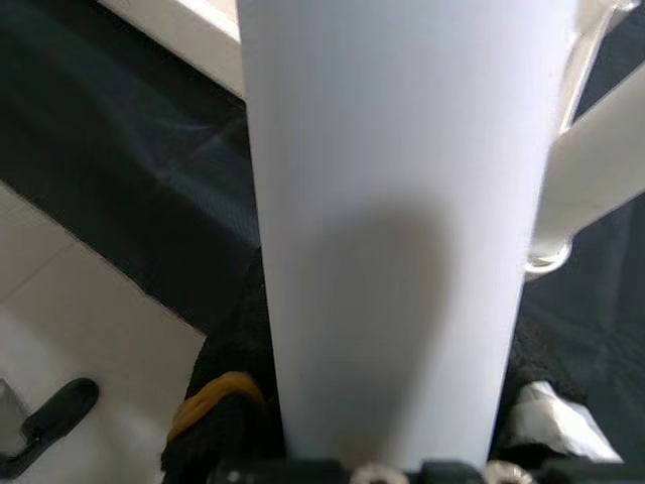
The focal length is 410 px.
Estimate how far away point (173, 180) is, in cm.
18.5
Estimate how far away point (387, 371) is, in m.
0.056
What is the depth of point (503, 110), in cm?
4.7
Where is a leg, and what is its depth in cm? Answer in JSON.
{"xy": [393, 222], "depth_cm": 5.0}
